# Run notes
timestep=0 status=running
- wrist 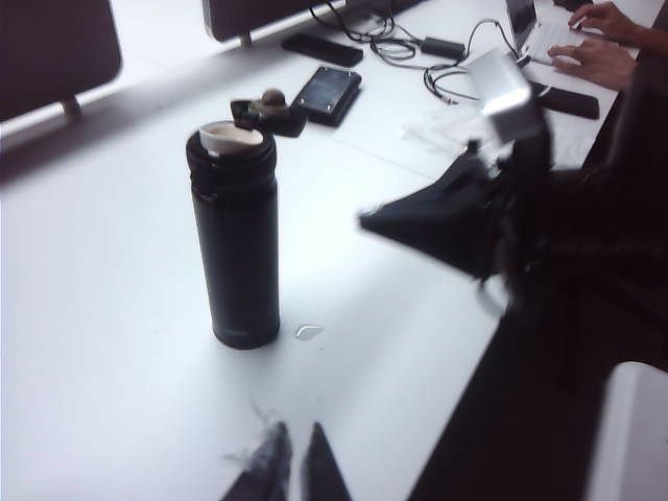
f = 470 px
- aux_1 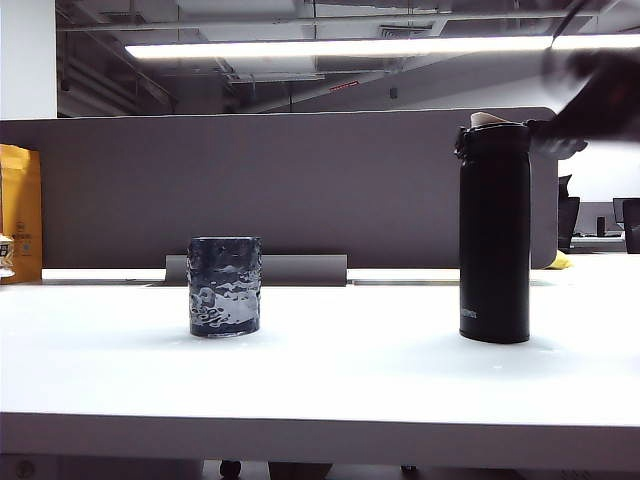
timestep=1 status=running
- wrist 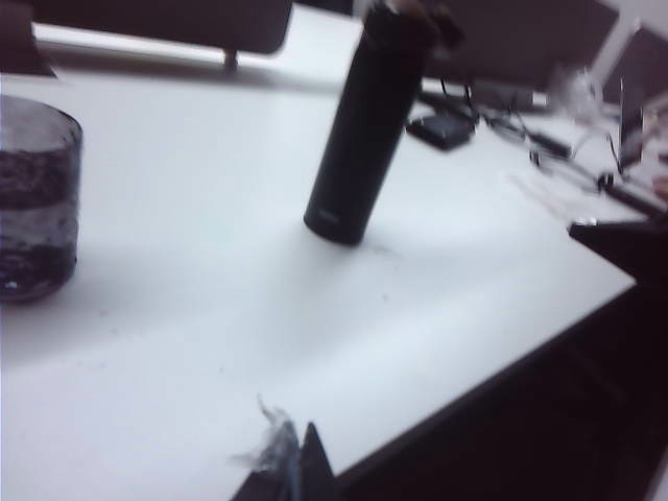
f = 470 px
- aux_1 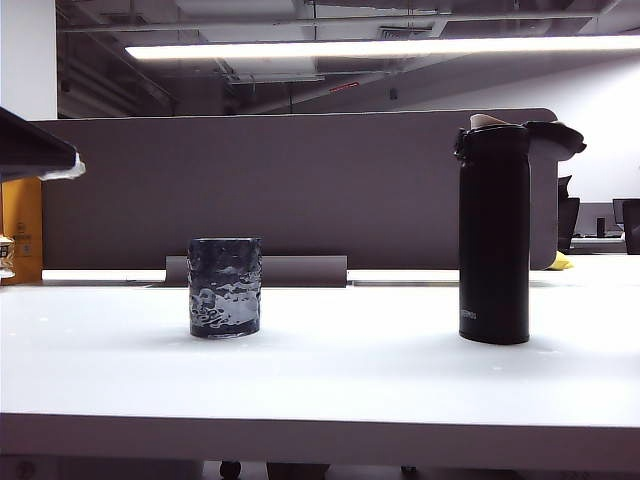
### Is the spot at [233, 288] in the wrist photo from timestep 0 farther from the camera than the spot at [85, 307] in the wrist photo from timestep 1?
Yep

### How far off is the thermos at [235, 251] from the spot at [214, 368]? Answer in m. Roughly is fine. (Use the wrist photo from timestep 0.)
Approx. 0.13 m

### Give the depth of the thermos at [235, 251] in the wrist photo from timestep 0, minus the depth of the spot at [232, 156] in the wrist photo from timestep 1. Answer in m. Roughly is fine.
-0.18 m

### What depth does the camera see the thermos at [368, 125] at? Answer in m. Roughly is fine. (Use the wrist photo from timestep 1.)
Approx. 0.41 m

